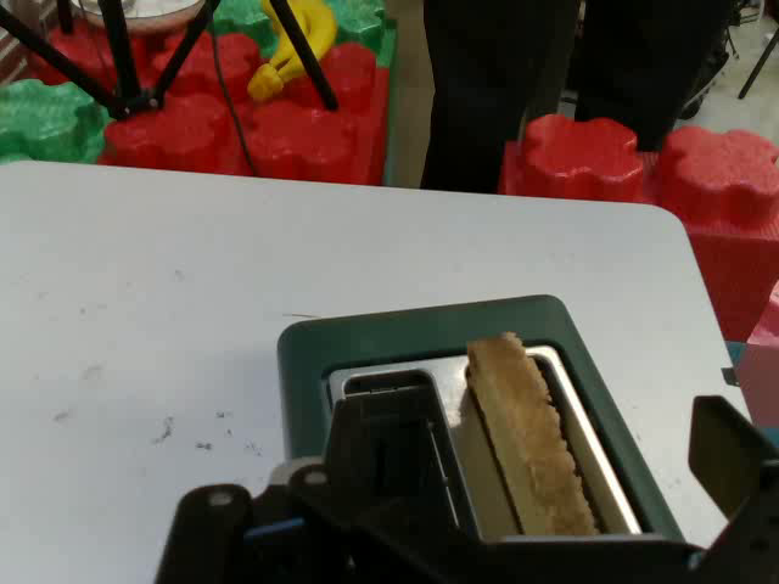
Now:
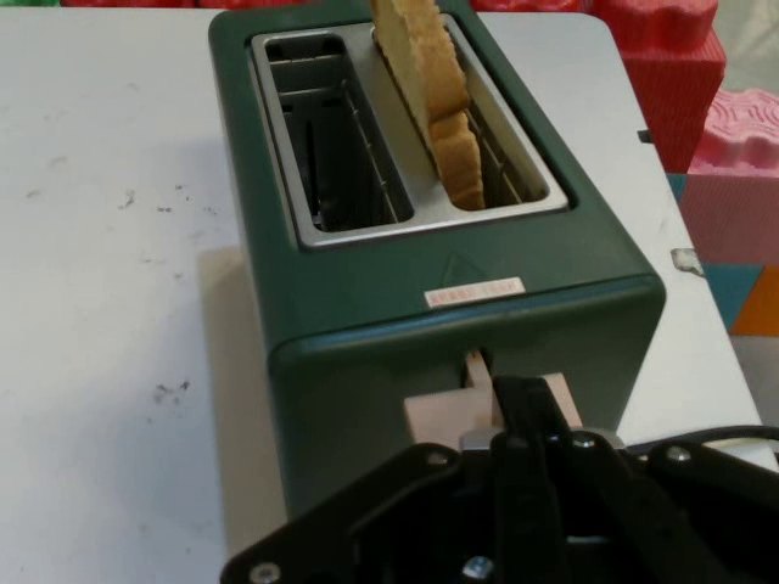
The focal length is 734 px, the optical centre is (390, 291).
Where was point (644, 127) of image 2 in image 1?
[727, 361]
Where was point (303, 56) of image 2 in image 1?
[384, 387]
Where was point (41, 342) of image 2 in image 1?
out of view
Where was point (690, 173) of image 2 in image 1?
[750, 342]
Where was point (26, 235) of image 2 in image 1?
[51, 473]
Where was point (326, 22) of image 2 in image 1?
[412, 354]
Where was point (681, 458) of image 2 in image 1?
out of view
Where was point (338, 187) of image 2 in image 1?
[407, 493]
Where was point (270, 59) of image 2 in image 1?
[347, 391]
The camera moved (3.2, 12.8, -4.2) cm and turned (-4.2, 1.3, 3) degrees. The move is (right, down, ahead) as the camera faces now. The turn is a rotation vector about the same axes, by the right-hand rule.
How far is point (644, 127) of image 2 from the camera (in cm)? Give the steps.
In image 1: (727, 361)
Lens distortion: small
Without the rotation = (727, 361) rotated by (4.2, -1.3, -3) degrees = (708, 290)
Parallax in y = 290 - 127 = 163 px
Pixels from centre = 290 - 291 = -1 px
Depth = (focal length * move down - pixels from centre * move ahead) / parallax = (734 * 12.8 - (-1) * (-4.2)) / 163 = (9395.2 - 4.2) / 163 = 9391 / 163 = 57.6 cm
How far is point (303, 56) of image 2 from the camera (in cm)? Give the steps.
In image 1: (384, 387)
Lens distortion: small
Without the rotation = (384, 387) rotated by (4.2, -1.3, -3) degrees = (371, 333)
Parallax in y = 333 - 56 = 277 px
Pixels from centre = 333 - 291 = 42 px
Depth = (focal length * move down - pixels from centre * move ahead) / parallax = (734 * 12.8 - 42 * (-4.2)) / 277 = (9395.2 - (-176.4)) / 277 = 9571.6 / 277 = 34.6 cm
